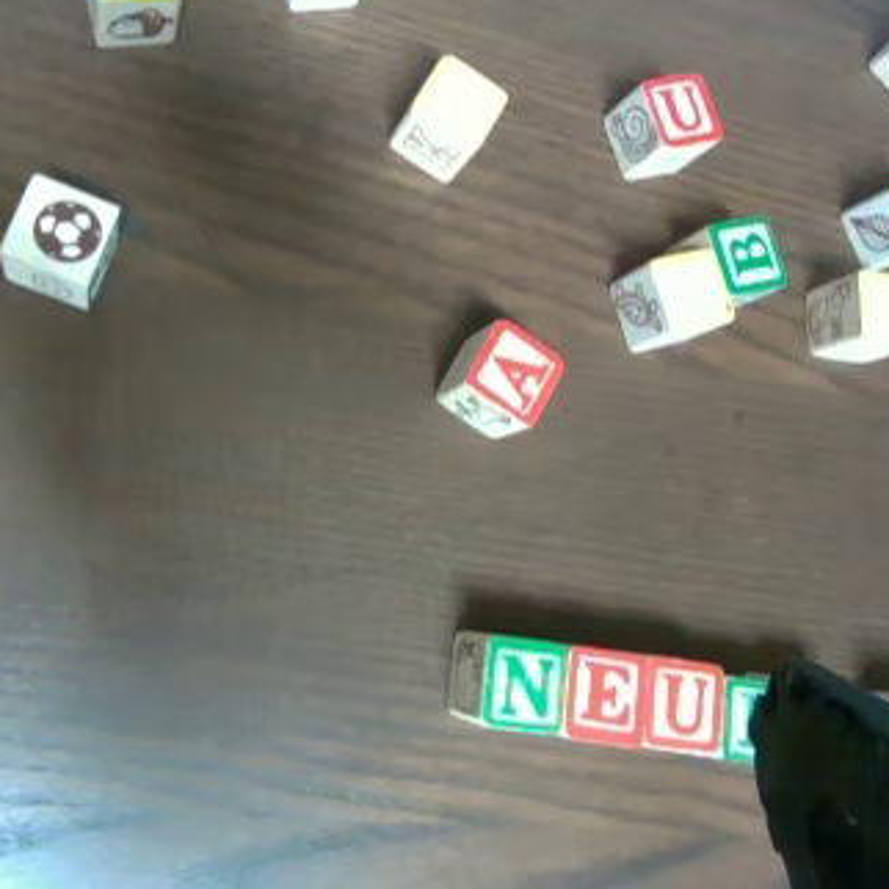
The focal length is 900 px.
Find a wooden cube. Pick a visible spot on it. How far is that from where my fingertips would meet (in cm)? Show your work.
Where the fingertips would meet: pixel (303, 713), depth ≈ 9.5 cm
Wooden cube: pixel (666, 122), depth ≈ 35.6 cm
Forward = object depth − fingertip depth = 35.6 − 9.5 = 26.1 cm
Right of the fingertips ≈ 14.2 cm
Down from the fingertips ≈ -14.3 cm
Straight-line distance = √(forward² + right² + down²) = √(26.1² + 14.2² + (-14.3)²) = 33.0 cm
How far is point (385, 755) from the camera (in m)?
0.311
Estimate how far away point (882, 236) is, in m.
0.390
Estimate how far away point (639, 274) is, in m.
0.348
